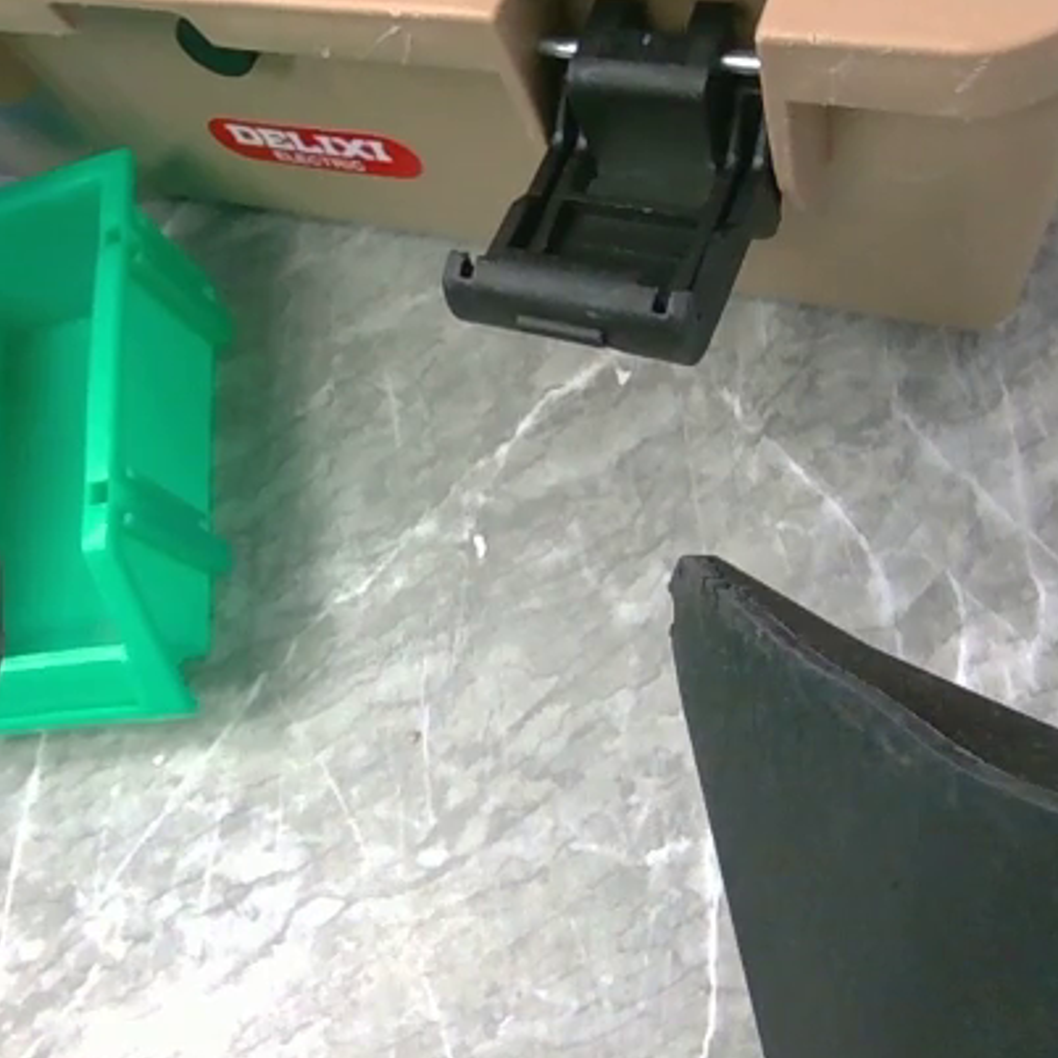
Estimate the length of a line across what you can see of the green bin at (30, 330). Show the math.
Real size ≈ 18.2 cm
Opposite edges: (9, 188), (9, 730)
Size in the image = 730 - 188 = 542 px
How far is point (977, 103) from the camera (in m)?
0.195
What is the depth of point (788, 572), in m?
0.331
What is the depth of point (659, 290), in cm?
21.3
